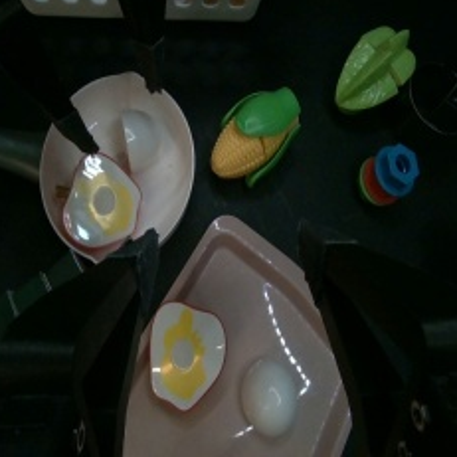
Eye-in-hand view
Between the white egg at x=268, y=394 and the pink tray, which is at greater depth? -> the pink tray
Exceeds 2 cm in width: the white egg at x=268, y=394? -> yes
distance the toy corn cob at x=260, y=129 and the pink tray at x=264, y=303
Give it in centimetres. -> 11.8 cm
